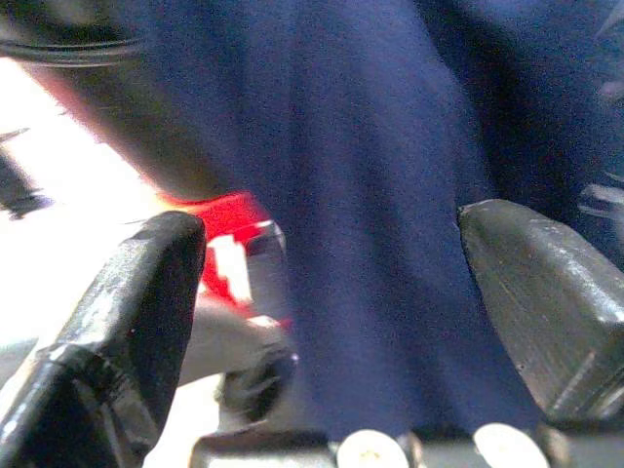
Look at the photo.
The z-distance from the camera to the spot at (297, 51) is 10.0 centimeters.
Along the camera's viewing axis, the spot at (467, 249) is 9.6 centimeters out.
The range from the camera to the spot at (350, 220) is 10.8 centimeters.
From the viewpoint of this photo, the spot at (386, 31) is 9.4 centimeters away.
distance from the spot at (414, 59) to the spot at (297, 51) is roughly 2.9 centimeters
The distance from the camera to the spot at (414, 59) is 9.5 centimeters.
Seen from the camera, the spot at (533, 331) lies at a depth of 7.4 centimeters.
